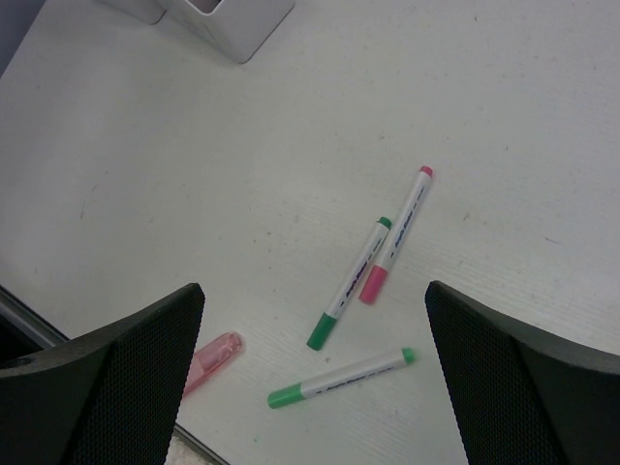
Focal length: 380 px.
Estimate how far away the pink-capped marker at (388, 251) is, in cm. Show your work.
True size: about 12.2 cm
Endpoints: (364, 302), (429, 168)
Apparent size = sqrt((429 - 364)^2 + (302 - 168)^2) = 149 px
Depth = focal length * true size / apparent size = 380 * 12.2 / 149 = 31.1 cm
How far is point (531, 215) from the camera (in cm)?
28.9
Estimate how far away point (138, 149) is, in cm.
42.0
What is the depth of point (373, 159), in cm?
33.7
